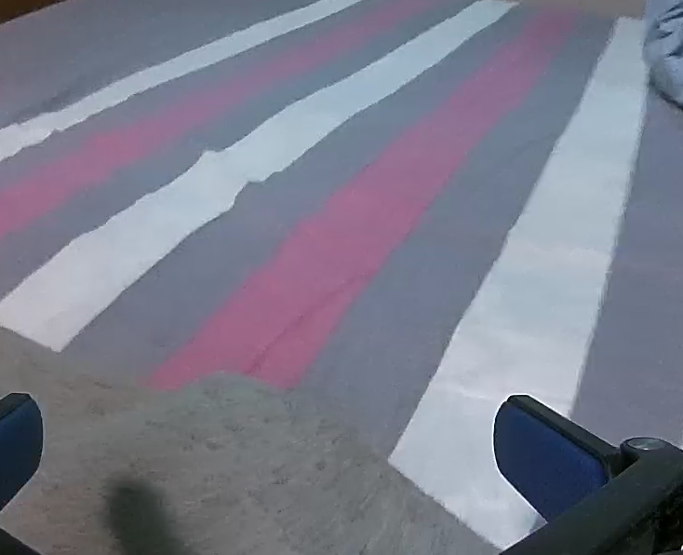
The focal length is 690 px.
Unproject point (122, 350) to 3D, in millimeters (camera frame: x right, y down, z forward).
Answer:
(-83, 29, 253)

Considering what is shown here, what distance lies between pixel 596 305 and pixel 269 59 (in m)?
0.411

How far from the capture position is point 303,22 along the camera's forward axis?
2.351ft

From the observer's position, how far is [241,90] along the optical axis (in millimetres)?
516

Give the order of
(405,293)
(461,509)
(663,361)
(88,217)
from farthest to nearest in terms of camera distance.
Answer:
(88,217) > (405,293) > (663,361) > (461,509)

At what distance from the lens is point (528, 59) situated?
23.93 inches

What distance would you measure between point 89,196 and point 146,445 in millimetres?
205

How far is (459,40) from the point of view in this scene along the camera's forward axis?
2.153 feet

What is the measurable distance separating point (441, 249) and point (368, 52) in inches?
13.88

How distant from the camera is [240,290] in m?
0.287

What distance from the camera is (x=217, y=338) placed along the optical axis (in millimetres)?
261

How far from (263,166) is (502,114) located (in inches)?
7.22

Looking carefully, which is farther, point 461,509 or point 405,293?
point 405,293

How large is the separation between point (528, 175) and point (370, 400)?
0.669 feet

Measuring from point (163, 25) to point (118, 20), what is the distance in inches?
3.12

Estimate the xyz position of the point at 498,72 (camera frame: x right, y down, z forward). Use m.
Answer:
(0.137, -0.174, 0.564)

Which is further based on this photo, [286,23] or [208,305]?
[286,23]

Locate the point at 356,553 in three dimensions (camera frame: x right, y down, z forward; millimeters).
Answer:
(5, 67, 159)

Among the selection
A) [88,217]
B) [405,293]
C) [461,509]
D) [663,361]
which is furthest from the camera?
[88,217]

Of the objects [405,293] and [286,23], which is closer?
[405,293]

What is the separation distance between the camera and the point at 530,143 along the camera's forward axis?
1.392 ft

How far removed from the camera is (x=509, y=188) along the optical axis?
370 millimetres

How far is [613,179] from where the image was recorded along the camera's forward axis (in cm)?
38.0
